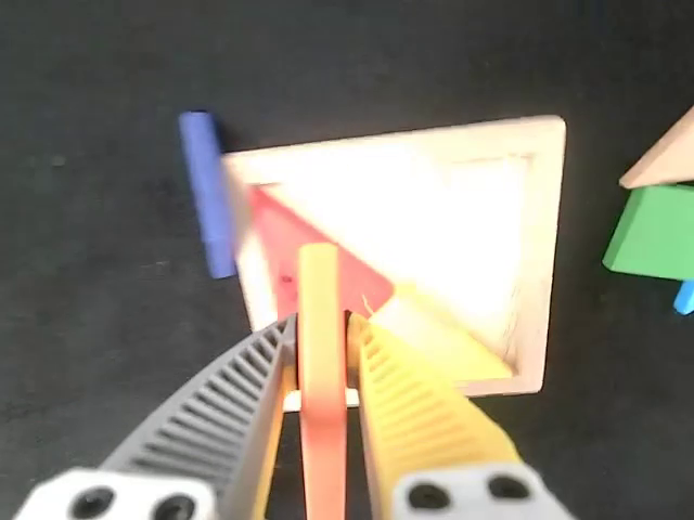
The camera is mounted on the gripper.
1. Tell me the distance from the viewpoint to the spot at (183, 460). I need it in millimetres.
81 millimetres
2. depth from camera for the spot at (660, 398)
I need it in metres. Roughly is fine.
0.24 metres
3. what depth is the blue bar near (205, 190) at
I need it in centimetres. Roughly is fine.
18 centimetres
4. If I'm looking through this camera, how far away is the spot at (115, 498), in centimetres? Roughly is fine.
7 centimetres
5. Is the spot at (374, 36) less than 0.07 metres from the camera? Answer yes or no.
No
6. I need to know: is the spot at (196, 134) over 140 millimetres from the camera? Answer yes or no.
Yes
